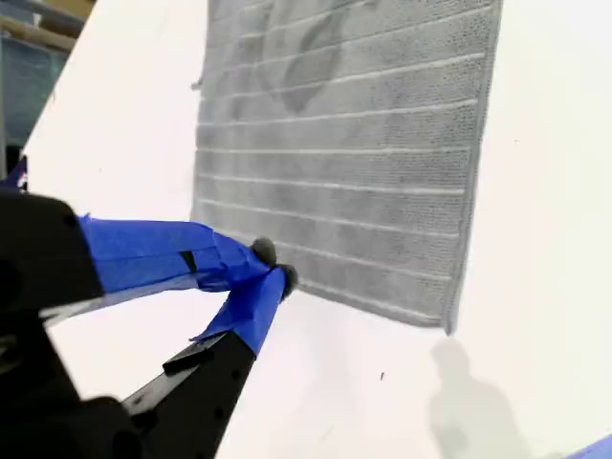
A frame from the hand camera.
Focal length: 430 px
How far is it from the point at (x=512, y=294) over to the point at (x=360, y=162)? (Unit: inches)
4.3 inches.
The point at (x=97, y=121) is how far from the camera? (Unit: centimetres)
41.7 centimetres.
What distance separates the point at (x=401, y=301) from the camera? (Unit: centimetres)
24.5 centimetres.
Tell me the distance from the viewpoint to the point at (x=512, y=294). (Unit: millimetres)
223 millimetres.
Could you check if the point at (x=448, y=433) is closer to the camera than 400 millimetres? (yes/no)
Yes.
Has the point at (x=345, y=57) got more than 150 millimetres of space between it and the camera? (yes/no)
Yes.
